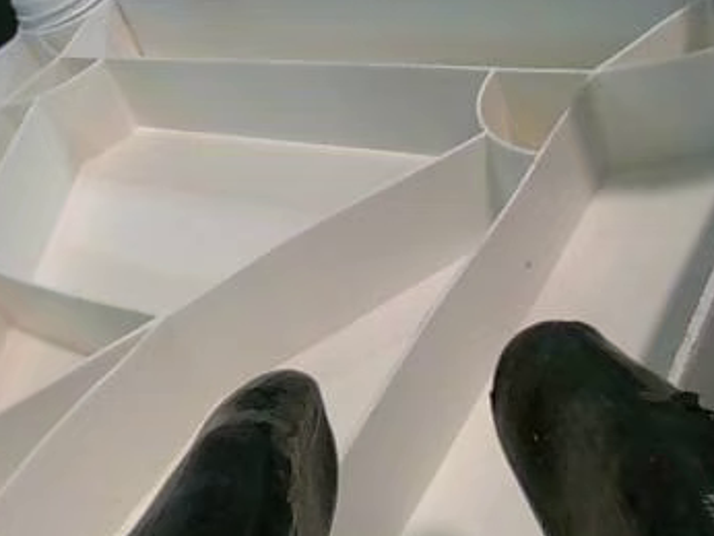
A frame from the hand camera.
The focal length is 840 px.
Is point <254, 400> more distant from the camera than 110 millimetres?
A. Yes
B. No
B
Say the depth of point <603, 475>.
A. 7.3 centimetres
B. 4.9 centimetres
A
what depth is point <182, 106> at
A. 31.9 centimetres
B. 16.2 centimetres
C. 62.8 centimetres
A
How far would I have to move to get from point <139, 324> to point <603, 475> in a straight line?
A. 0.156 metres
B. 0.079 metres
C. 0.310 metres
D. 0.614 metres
A
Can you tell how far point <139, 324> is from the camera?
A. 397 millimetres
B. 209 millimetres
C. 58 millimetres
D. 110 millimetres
B
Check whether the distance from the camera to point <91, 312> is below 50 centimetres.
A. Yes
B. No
A
